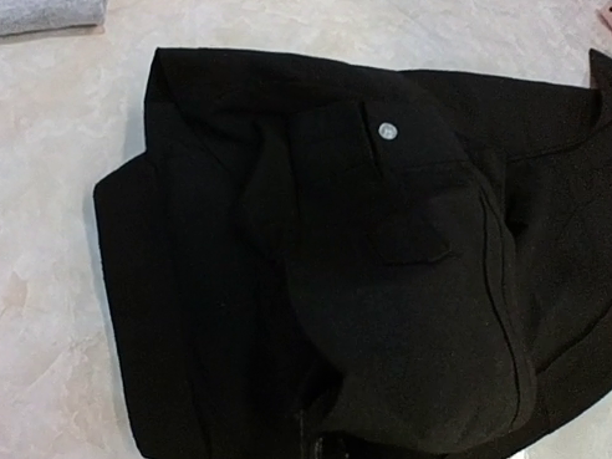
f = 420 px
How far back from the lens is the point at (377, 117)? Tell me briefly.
23.1 centimetres from the camera.

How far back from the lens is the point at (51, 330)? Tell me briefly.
18.9 centimetres from the camera.

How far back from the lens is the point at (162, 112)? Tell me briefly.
23.7 centimetres from the camera.

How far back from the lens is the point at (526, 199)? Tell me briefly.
27.0 centimetres from the camera.

